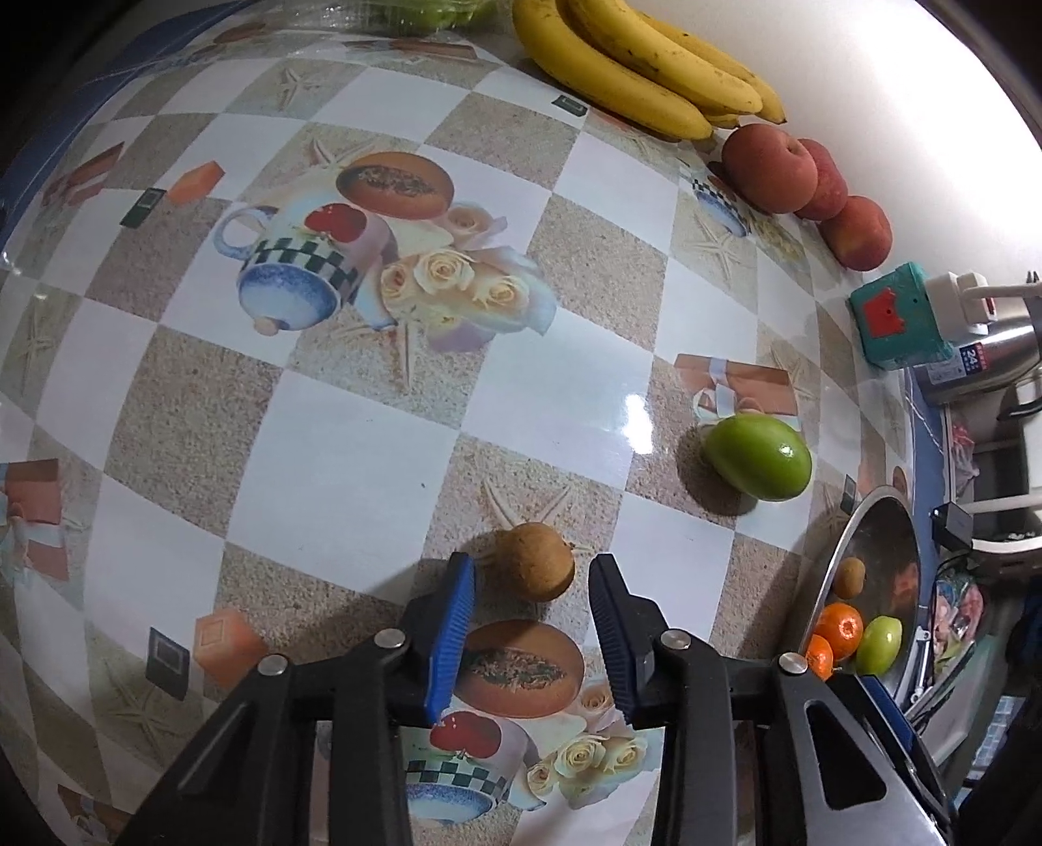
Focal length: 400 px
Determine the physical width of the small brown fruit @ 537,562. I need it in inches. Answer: Roughly 0.8 in
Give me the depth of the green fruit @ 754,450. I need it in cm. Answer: Roughly 14.3 cm
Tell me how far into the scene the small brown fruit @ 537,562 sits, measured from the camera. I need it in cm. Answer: Roughly 11.5 cm
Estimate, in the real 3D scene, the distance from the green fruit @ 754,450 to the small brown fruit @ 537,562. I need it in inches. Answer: Roughly 3.9 in
